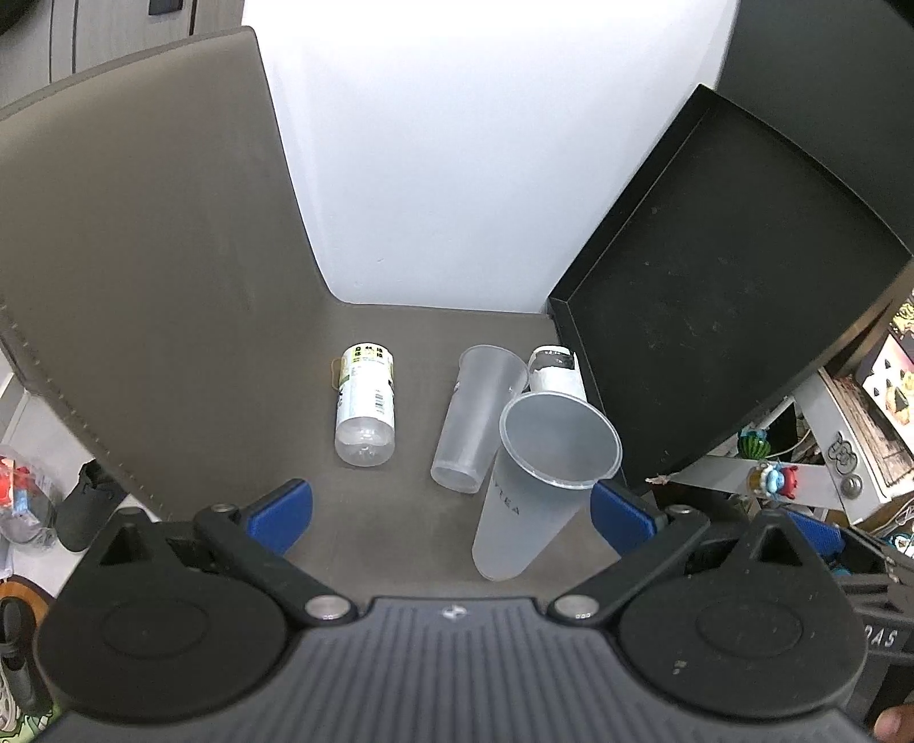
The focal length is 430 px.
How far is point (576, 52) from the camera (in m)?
0.356
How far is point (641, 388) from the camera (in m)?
0.462
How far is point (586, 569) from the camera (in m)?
0.401
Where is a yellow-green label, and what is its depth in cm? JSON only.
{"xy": [365, 406], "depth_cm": 40.6}
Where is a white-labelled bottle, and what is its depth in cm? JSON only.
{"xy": [557, 371], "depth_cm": 50.0}
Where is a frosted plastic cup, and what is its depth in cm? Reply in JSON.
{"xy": [531, 503], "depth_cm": 25.2}
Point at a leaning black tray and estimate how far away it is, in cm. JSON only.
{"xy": [714, 320], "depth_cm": 37.1}
